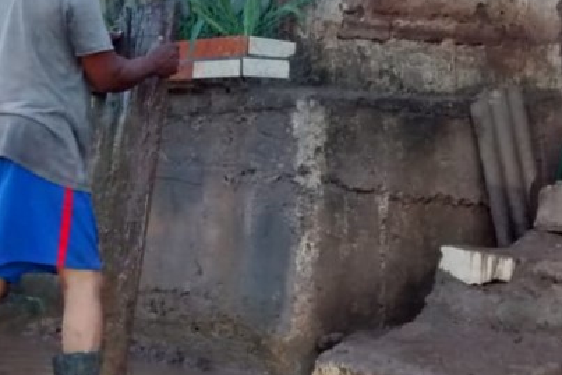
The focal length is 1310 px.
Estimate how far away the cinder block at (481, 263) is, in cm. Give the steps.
Edges: (438, 263), (514, 270)
Real size ≈ 28.4 cm
Size in the image = √((514 − 438)² + (270 − 263)²) = 76 px
Distance from the camera = focal length × real size / size in the image = 1310 × 28.4 / 76 = 489.5 cm
